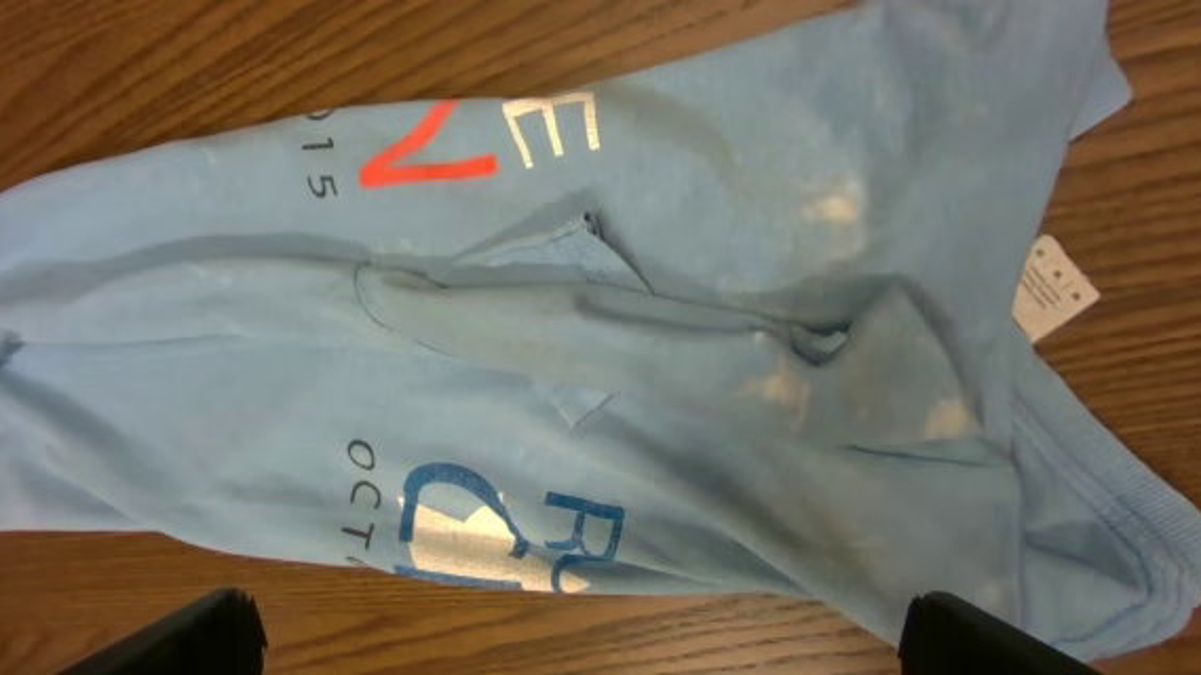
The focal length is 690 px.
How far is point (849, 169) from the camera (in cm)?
22.7
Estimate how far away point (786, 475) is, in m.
0.237
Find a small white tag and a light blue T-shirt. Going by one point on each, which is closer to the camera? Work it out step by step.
Small white tag: pixel (1058, 294), depth ~ 21.5 cm
Light blue T-shirt: pixel (579, 340), depth ~ 24.1 cm
Depths: 21.5 < 24.1
Answer: small white tag
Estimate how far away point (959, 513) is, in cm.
22.4
